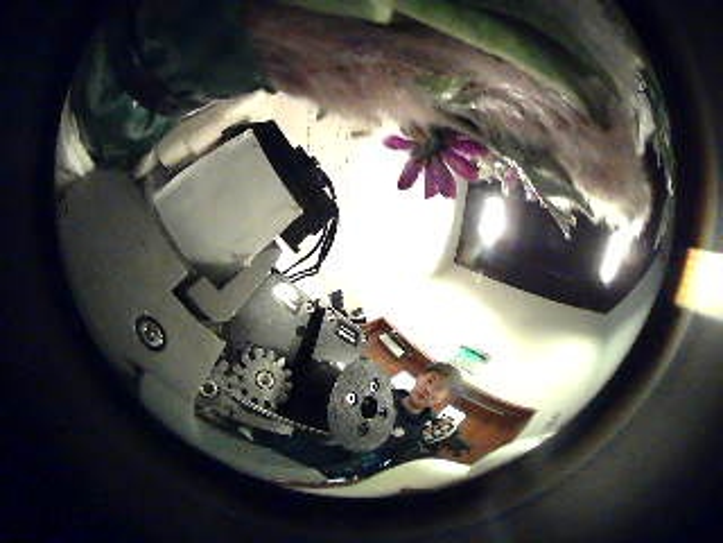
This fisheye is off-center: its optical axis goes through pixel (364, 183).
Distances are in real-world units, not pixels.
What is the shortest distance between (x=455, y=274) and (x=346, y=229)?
5.589 feet

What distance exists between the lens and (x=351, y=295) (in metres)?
1.258

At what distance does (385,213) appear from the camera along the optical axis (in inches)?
54.03

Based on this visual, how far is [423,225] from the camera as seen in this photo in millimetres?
1665

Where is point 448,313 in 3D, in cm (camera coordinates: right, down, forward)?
(84.5, 130.2, 133.4)

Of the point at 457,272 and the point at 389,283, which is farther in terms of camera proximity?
the point at 457,272

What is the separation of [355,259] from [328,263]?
0.221m

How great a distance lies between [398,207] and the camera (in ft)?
4.754

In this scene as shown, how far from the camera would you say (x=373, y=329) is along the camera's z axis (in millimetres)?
1224

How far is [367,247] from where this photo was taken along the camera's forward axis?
51.35 inches

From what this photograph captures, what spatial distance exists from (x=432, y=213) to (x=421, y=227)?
212mm

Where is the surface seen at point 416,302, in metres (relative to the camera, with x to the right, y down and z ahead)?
(0.549, 1.236, 1.515)

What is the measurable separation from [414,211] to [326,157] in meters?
0.971

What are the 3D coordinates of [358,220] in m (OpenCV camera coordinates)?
(-0.045, 0.273, 1.239)

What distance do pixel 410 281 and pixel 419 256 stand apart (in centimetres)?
29.5

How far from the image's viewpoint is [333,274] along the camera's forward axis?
1161 millimetres

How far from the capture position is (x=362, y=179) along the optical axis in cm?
123.3

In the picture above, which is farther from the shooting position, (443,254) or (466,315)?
(443,254)

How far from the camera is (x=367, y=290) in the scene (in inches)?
52.89

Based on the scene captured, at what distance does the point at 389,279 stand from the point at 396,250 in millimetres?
306

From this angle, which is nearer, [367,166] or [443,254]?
[367,166]
